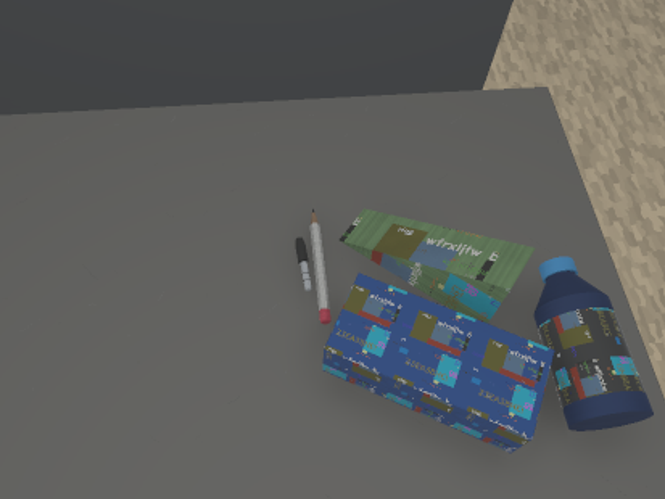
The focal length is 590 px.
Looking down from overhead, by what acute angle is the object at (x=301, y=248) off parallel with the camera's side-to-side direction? About 79 deg.
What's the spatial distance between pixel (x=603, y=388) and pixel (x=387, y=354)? About 0.163 metres.
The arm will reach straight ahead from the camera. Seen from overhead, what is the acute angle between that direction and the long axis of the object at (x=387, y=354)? About 70 deg.
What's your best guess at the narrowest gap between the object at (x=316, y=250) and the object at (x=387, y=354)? About 0.011 metres.
